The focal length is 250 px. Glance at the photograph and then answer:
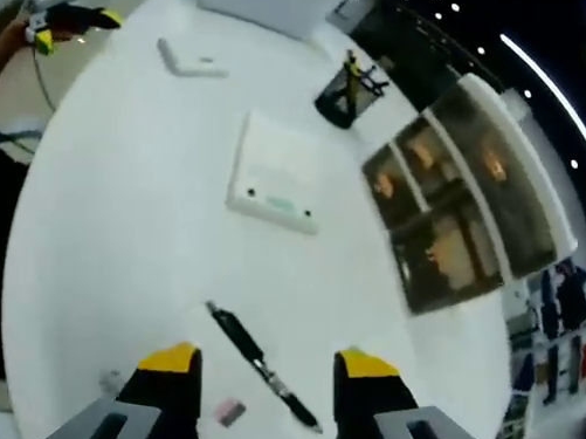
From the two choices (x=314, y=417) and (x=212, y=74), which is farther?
(x=212, y=74)

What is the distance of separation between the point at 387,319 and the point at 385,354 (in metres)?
0.041

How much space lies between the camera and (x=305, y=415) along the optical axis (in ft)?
0.488

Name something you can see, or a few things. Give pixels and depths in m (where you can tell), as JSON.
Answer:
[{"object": "black pen", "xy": [261, 365], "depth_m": 0.154}, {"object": "small pink eraser", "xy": [232, 412], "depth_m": 0.125}, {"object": "mesh pen cup", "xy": [350, 91]}, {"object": "white notebook", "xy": [275, 172], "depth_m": 0.240}, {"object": "white desk", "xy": [115, 205], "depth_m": 0.156}]

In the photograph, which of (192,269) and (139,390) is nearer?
(139,390)

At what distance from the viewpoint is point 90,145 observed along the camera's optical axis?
162mm

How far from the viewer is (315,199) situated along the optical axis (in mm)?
253

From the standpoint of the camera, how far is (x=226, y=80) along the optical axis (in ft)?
1.015

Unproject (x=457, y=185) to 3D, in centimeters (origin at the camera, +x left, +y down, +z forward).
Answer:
(-18.3, -4.0, 22.9)

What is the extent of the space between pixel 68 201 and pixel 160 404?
17.1cm

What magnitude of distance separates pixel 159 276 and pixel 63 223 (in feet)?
0.294

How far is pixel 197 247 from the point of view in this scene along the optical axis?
7.05 inches

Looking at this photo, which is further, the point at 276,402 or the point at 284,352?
the point at 284,352

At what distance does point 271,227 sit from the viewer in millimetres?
226

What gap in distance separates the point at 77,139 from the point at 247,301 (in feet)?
0.706

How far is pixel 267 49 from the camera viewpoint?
45.3cm

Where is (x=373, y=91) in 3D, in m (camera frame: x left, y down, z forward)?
(-0.131, -0.202, 0.342)

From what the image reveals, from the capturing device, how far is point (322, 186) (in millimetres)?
293
